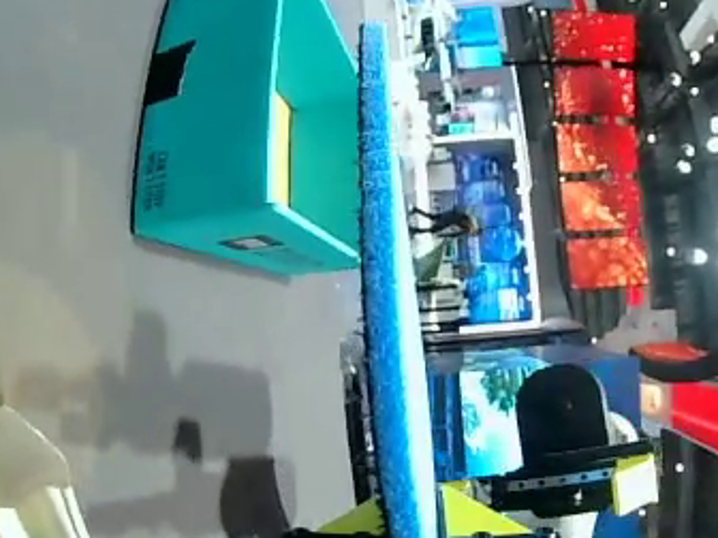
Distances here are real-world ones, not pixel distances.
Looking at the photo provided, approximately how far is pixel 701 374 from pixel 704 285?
4.142 feet

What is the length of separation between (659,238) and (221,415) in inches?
278.68

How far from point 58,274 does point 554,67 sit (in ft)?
24.78

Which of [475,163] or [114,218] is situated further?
[475,163]

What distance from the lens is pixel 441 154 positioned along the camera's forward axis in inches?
262.82

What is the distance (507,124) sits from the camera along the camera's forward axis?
21.190ft

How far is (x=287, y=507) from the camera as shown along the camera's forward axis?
0.58 meters

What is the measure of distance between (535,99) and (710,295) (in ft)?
12.97

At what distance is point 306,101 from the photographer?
727mm

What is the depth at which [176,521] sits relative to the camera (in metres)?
0.35

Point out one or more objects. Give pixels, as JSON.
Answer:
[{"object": "insole", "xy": [385, 306]}]

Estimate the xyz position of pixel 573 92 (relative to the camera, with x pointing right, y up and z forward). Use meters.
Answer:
(3.242, 2.919, 6.233)

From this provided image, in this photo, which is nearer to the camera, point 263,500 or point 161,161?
point 161,161

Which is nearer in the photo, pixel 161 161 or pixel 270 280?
pixel 161 161

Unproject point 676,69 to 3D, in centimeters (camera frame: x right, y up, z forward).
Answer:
(432.8, 310.3, 488.6)

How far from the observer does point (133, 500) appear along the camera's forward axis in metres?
0.31

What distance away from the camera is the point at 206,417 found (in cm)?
44.7

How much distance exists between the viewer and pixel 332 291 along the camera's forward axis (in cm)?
94.7
